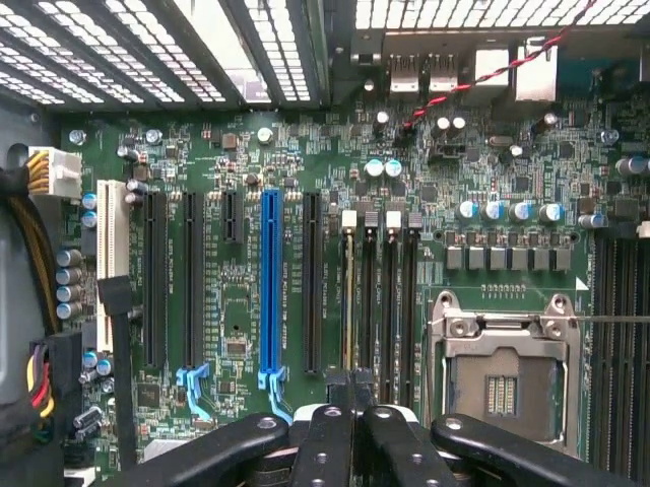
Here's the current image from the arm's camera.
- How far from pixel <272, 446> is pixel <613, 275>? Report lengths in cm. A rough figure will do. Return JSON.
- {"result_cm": 19}
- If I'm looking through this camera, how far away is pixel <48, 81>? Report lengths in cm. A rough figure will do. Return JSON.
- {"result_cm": 17}
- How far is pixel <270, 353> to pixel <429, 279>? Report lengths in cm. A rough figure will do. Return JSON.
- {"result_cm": 9}
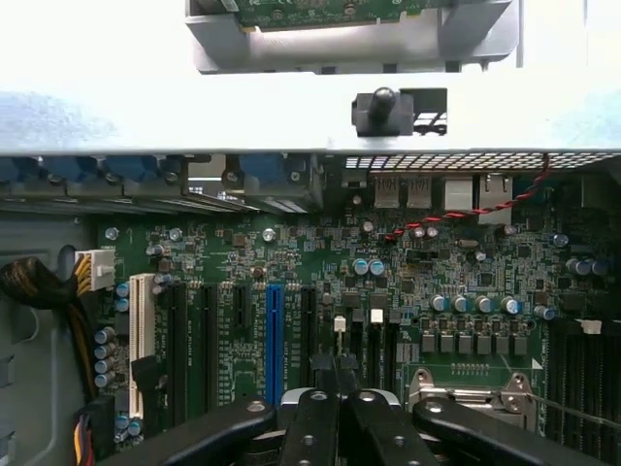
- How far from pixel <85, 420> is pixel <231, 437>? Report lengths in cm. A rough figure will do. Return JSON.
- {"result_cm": 18}
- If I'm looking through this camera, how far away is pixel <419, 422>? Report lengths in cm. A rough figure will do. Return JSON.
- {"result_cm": 9}
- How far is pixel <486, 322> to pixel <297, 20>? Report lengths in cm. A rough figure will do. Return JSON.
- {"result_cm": 21}
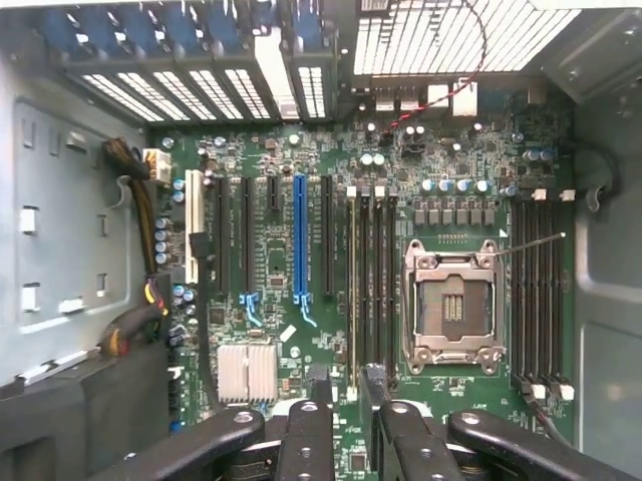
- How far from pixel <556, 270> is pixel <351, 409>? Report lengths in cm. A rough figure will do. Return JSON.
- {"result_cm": 19}
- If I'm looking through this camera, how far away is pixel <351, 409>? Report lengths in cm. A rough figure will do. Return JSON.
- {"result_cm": 30}
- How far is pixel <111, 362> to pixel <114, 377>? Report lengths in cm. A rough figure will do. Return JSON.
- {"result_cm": 1}
